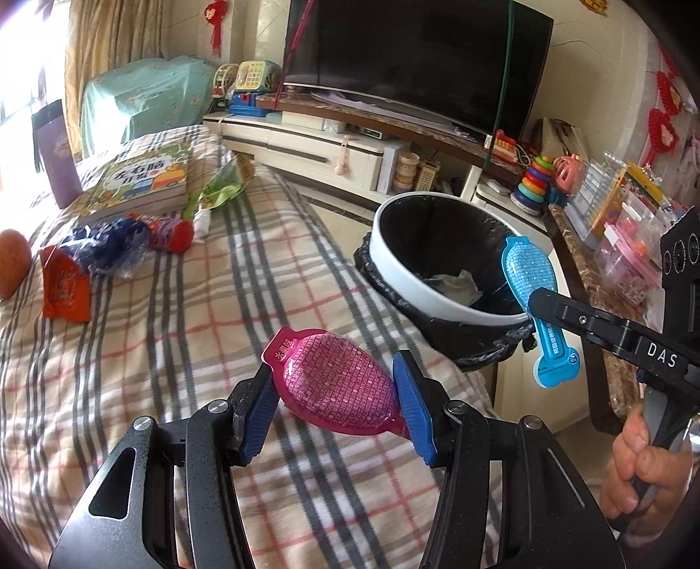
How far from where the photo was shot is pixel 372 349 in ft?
0.609

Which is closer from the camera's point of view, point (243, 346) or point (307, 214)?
point (243, 346)

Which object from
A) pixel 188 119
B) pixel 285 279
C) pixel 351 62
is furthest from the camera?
pixel 188 119

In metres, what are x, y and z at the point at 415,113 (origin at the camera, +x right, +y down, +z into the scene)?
(0.351, -0.781, 0.982)

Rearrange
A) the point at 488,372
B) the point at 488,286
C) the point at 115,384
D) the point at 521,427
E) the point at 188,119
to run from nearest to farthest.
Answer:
the point at 521,427 < the point at 115,384 < the point at 488,286 < the point at 488,372 < the point at 188,119

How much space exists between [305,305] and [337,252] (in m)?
0.064

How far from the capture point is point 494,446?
60 mm

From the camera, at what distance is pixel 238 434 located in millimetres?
68

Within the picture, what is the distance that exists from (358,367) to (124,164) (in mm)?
467

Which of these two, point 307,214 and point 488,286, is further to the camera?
point 488,286

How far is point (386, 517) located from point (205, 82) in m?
1.919

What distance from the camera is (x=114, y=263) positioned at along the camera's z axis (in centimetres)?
17.6

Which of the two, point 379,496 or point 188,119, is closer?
point 379,496

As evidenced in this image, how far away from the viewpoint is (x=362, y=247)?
0.897ft

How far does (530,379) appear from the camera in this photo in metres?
0.539

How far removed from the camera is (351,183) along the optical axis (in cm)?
114.4

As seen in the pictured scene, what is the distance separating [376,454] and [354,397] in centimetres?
7.2

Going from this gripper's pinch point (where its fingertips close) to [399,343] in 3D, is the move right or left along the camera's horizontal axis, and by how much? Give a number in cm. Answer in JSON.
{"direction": "right", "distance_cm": 4.5}

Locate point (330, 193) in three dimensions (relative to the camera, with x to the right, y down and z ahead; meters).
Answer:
(-0.033, -0.463, 1.254)

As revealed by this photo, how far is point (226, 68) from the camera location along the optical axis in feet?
3.596

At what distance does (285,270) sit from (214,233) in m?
0.093

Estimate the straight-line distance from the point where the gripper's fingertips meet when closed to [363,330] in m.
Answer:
0.067

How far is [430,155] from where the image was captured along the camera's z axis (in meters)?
1.103

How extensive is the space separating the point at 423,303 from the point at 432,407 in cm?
13.5

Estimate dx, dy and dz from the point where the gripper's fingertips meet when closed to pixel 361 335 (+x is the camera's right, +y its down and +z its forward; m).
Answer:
(0.018, -0.001, 0.062)

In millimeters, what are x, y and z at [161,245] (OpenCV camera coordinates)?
(-164, -41, 213)

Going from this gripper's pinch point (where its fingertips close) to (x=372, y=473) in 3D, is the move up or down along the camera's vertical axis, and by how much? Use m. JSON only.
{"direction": "down", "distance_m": 0.074}
